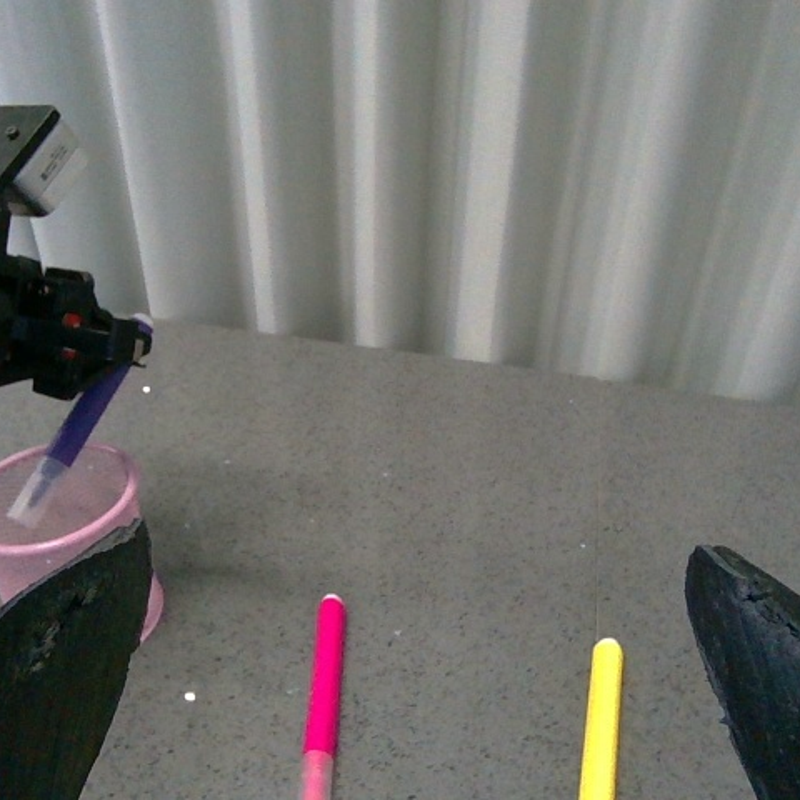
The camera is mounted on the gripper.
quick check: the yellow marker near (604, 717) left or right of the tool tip Right.
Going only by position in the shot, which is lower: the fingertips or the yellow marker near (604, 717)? The yellow marker near (604, 717).
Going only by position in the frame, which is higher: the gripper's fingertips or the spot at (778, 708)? The gripper's fingertips.
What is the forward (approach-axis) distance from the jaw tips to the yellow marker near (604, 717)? 13.2 centimetres.
